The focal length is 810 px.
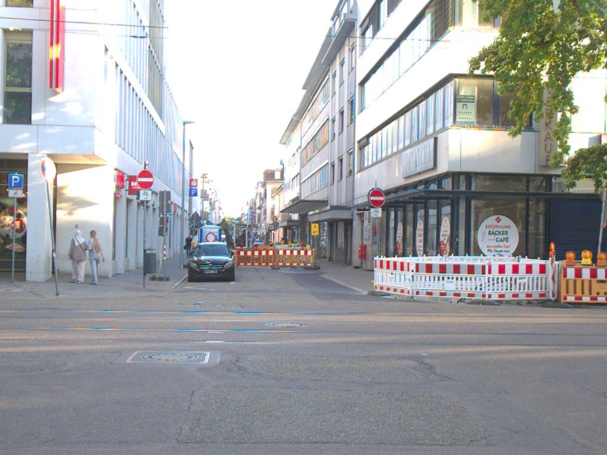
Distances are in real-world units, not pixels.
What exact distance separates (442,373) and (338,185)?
44.2 metres

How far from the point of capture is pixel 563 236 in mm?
27198

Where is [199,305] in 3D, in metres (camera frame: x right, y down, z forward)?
(-2.58, 1.83, 19.85)

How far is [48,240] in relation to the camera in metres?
24.9

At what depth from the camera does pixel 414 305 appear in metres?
21.0

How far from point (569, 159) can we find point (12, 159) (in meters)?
17.9

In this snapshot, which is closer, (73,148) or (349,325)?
(349,325)

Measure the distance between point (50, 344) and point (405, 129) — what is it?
78.6 ft

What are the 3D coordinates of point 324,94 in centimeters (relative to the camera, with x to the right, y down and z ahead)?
(161, -983, 6273)

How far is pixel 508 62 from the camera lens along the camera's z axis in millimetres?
22400

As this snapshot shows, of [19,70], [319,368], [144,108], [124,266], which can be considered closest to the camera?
[319,368]

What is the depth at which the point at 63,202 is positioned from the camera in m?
28.3

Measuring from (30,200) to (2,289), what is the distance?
291 centimetres

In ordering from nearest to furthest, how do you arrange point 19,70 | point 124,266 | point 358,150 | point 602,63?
point 602,63 → point 19,70 → point 124,266 → point 358,150

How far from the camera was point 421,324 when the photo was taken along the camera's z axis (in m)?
15.9

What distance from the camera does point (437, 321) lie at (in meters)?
16.2

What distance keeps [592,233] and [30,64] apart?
19.2 meters

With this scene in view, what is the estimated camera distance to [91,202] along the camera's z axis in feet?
93.0

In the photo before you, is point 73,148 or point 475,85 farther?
point 475,85

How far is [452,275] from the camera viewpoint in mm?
22163

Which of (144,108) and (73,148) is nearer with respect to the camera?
(73,148)

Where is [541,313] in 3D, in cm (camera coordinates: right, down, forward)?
(561, 193, 1906)

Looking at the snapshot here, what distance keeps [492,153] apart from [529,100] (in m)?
4.04
